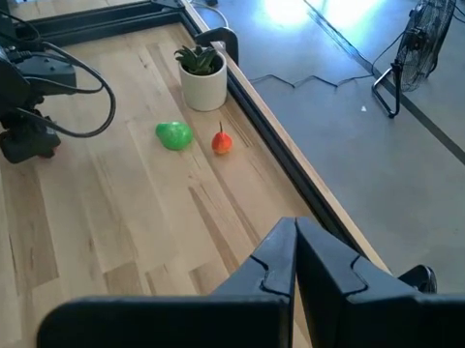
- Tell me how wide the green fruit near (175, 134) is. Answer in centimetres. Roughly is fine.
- Around 5 centimeters
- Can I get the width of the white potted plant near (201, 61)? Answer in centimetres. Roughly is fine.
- Around 7 centimeters
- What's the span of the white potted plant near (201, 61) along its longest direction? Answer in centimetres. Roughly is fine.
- Around 10 centimeters
